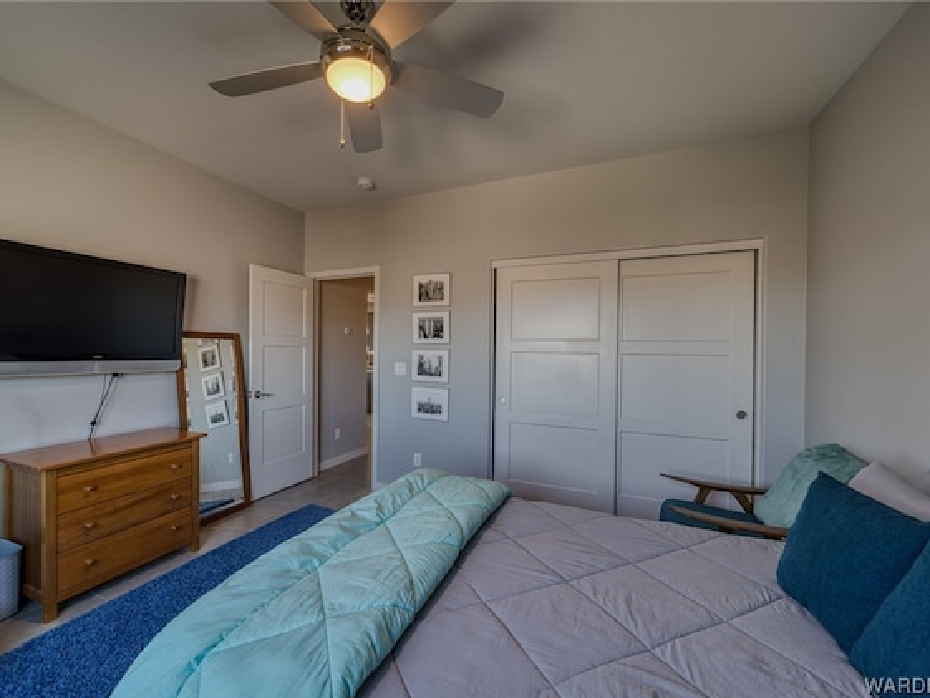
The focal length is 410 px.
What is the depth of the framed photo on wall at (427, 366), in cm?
366.2
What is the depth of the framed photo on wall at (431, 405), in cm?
366.8
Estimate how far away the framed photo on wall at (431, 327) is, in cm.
365.4
